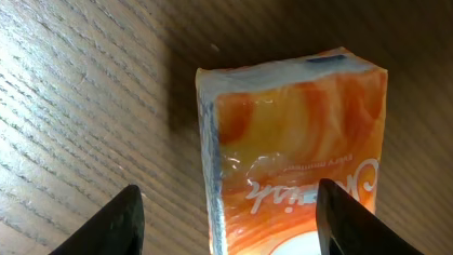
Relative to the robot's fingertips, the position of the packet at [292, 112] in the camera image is higher.
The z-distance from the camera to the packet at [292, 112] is 0.091 m.
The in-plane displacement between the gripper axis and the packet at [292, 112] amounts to 0.018 m right and 0.027 m up.
